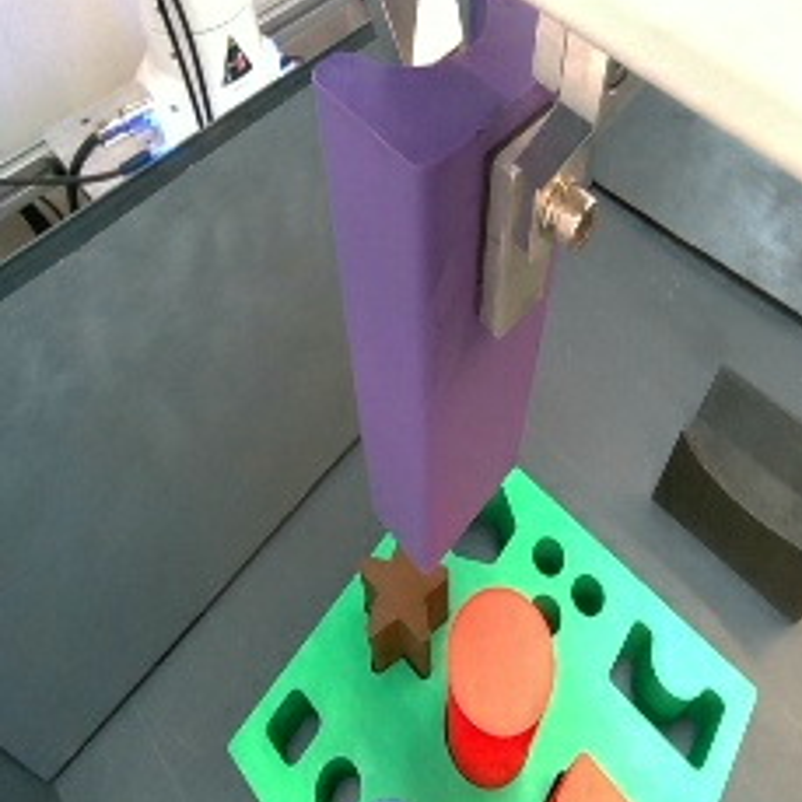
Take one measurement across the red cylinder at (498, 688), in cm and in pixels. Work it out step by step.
Physical size ≈ 4.5 cm
Edge pixels: (450, 688), (551, 688)
Size in pixels = 551 − 450 = 101 px
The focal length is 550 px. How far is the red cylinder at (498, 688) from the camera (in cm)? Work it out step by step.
Depth = focal length × physical size / size in pixels = 550 × 4.5 / 101 = 24.5 cm
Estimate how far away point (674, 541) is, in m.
0.43
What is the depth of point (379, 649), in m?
0.32
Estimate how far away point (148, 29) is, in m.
0.54
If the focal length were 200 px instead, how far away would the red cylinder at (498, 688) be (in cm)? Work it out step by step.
Depth = focal length × physical size / size in pixels = 200 × 4.5 / 101 = 8.9 cm
